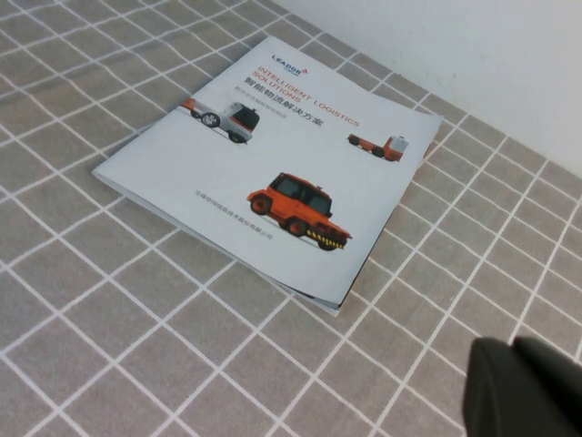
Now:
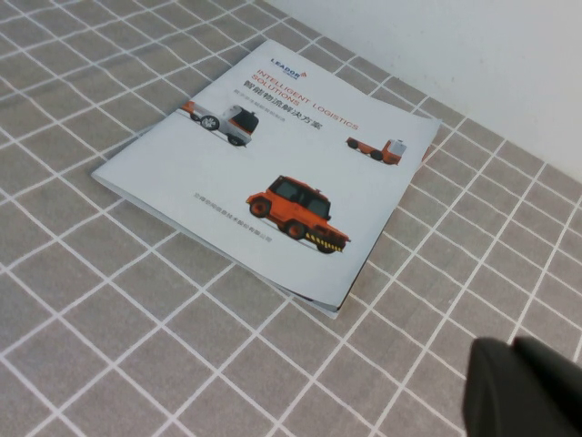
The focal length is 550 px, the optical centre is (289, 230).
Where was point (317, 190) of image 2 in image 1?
[319, 187]
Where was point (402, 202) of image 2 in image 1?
[403, 199]
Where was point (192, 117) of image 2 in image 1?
[193, 115]
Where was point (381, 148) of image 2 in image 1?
[382, 145]
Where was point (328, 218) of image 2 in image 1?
[329, 215]
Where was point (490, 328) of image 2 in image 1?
[492, 325]
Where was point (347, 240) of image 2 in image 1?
[349, 237]
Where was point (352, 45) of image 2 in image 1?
[353, 42]
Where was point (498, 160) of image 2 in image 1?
[500, 157]
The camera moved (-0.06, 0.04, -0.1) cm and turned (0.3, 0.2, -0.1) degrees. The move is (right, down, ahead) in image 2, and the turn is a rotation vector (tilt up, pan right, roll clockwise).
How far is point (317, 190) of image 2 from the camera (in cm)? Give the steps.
Same point in image 1: (319, 187)
Lens distortion: small
With the camera's turn undone = (319, 187) rotated by (-0.3, -0.2, 0.1) degrees = (317, 190)
Shift in x = 317 - 317 = 0 px, too small to triangulate
Estimated depth ≈ 47.9 cm
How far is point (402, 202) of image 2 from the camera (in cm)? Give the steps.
Same point in image 1: (403, 199)
Lens distortion: small
With the camera's turn undone = (403, 199) rotated by (-0.3, -0.2, 0.1) degrees = (401, 202)
Shift in x = 401 - 402 = -1 px, too small to triangulate
Estimated depth ≈ 50.3 cm
